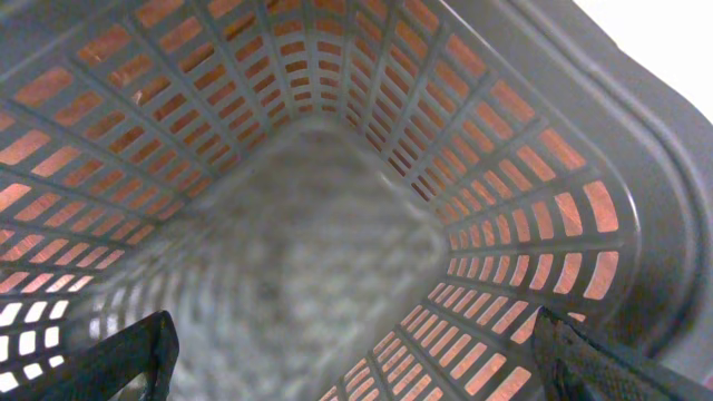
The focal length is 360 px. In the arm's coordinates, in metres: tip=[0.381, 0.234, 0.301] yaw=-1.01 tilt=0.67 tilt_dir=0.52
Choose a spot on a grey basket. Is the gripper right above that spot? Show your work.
Grey basket: at (546, 148)
Spot straight below the gripper: (347, 292)
Gap right in the picture ≈ 0.103 m
Gap up in the picture ≈ 0.082 m
Picture right, in the arm's axes = (cos(yaw), sin(yaw)) = (cos(-1.01), sin(-1.01)) = (0.532, -0.847)
Picture up, in the arm's axes = (-sin(yaw), cos(yaw)) = (0.847, 0.532)
Move = gap right × picture right + gap up × picture up = 0.103 × (0.532, -0.847) + 0.082 × (0.847, 0.532) = (0.124, -0.044) m
New position = tip + move = (0.381, 0.234) + (0.124, -0.044) = (0.505, 0.190) m
Length of the move = √(0.124² + (-0.044)²) = 0.132 m
Lined up (within 0.02 m)? 0.132 ≥ 0.02, so no
